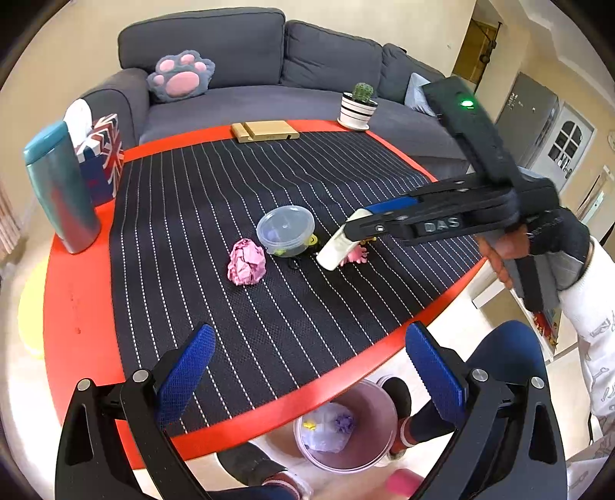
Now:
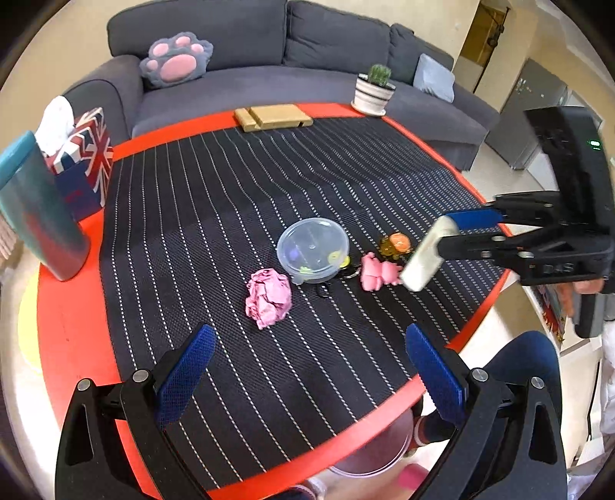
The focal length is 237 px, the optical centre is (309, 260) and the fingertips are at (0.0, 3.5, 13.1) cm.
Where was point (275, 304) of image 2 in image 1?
[250, 264]
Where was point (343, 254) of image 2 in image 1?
[310, 232]
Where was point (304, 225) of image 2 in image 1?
[280, 211]
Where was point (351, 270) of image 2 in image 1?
[319, 248]
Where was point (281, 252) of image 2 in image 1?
[260, 231]
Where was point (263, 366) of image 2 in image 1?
[238, 321]
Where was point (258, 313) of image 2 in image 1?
[236, 272]
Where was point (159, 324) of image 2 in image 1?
[156, 288]
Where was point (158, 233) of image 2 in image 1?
[162, 217]
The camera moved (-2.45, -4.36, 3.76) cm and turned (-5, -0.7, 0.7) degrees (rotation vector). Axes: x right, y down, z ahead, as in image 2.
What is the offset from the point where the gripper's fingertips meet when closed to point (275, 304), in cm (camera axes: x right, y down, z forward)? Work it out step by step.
Match in image 1: (250, 264)
Lens distortion: small
Without the rotation = (250, 264) rotated by (5, 0.7, -0.7) degrees = (253, 244)
Parallax in y = 244 − 304 = -60 px
Pixels from centre = 244 − 260 = -16 px
Depth = (focal length × move down − pixels from centre × move ahead) ÷ parallax = (237 × (-4.36) − (-16) × 3.76) ÷ (-60) = (-1033.32 − (-60.16)) ÷ (-60) = -973.16 ÷ (-60) = 16.2 cm
Right of the camera = (x − centre x) × depth ÷ focal length = (275 − 309) × 16.2 ÷ 237 = -2.3 cm
Down from the camera = (y − centre y) × depth ÷ focal length = (304 − 260) × 16.2 ÷ 237 = 3.0 cm
From the fingertips = (right, down, depth) − fingertips = (-2.3, 3.0, 16.2) − (0.0, 3.5, 13.1) = (-2.3, -0.5, 3.1) cm
Between the fingers? no
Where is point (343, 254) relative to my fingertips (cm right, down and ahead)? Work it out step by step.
Match in image 1: (310, 232)
Lens distortion: small
Without the rotation = (310, 232) rotated by (5, 0.7, -0.7) degrees = (312, 211)
Parallax in y = 211 − 254 = -43 px
Pixels from centre = 211 − 260 = -49 px
Depth = (focal length × move down − pixels from centre × move ahead) ÷ parallax = (237 × (-4.36) − (-49) × 3.76) ÷ (-43) = (-1033.32 − (-184.24)) ÷ (-43) = -849.08 ÷ (-43) = 19.7 cm
Right of the camera = (x − centre x) × depth ÷ focal length = (343 − 309) × 19.7 ÷ 237 = 2.8 cm
Down from the camera = (y − centre y) × depth ÷ focal length = (254 − 260) × 19.7 ÷ 237 = -0.5 cm
From the fingertips = (right, down, depth) − fingertips = (2.8, -0.5, 19.7) − (0.0, 3.5, 13.1) = (2.8, -4.0, 6.6) cm
Between the fingers? no
